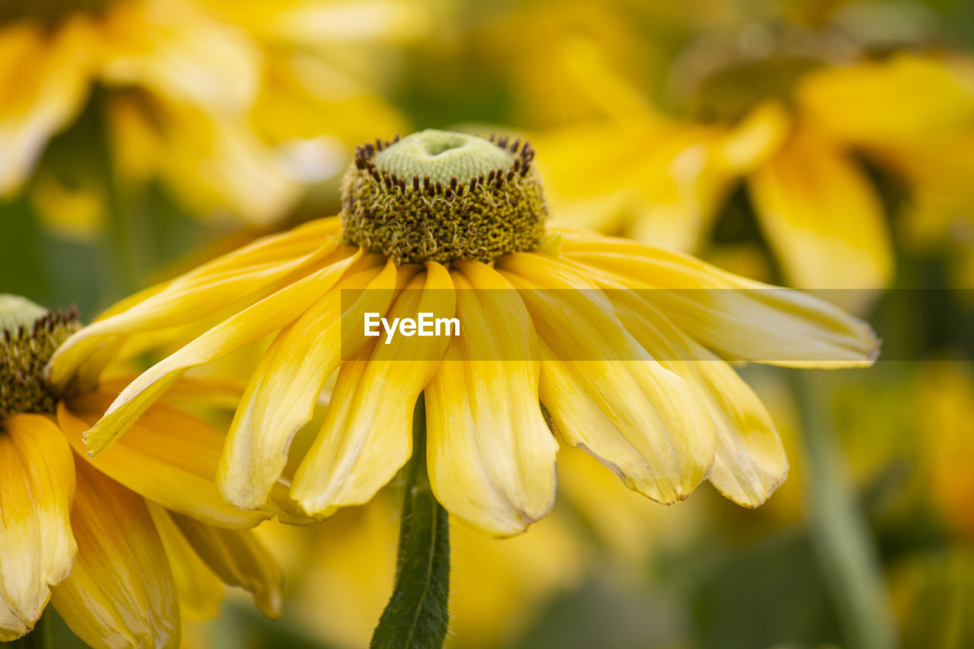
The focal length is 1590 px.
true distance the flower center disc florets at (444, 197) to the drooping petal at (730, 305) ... 1.3 inches
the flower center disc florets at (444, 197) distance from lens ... 6.6 inches
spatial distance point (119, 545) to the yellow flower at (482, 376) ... 1.6 inches
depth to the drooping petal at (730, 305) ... 6.6 inches
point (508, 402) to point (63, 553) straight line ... 1.7 inches
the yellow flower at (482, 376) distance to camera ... 5.9 inches
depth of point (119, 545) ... 6.3 inches
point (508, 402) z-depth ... 5.8 inches
